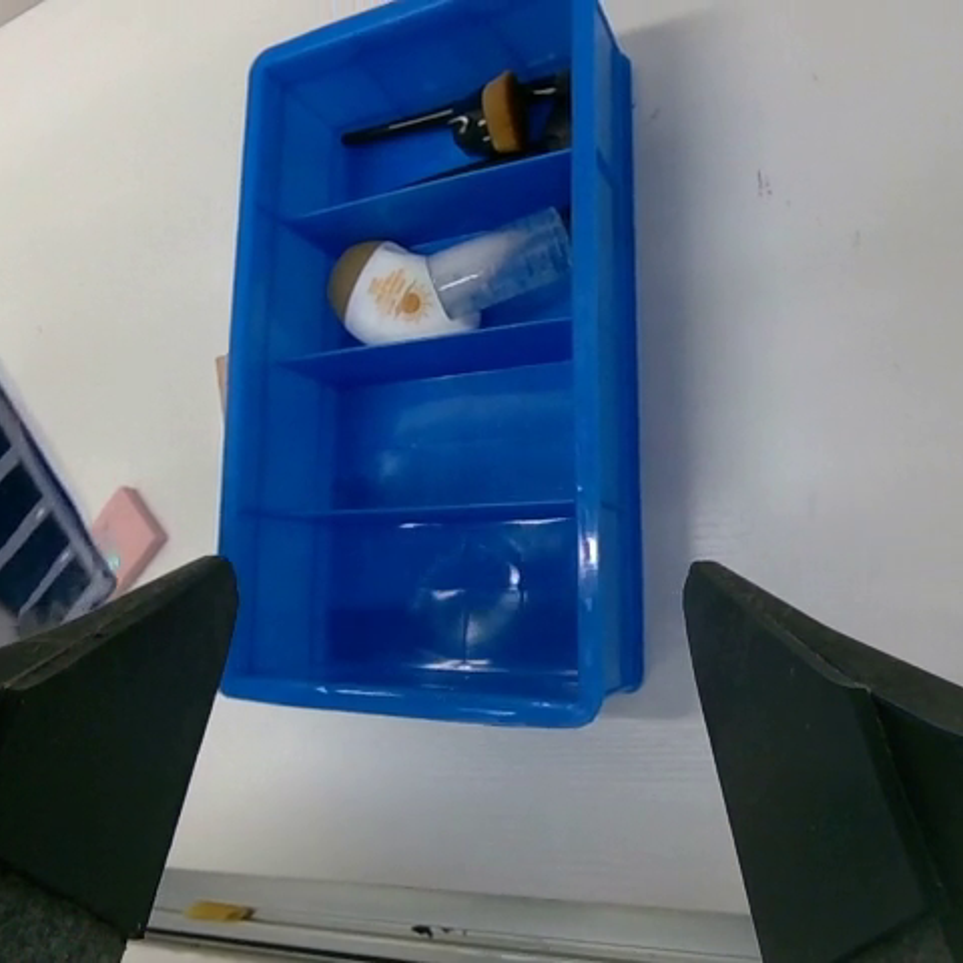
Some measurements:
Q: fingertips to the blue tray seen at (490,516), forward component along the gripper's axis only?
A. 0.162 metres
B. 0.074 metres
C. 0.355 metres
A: A. 0.162 metres
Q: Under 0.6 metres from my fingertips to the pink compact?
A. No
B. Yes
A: B. Yes
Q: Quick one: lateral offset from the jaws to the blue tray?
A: Right by 0.006 metres.
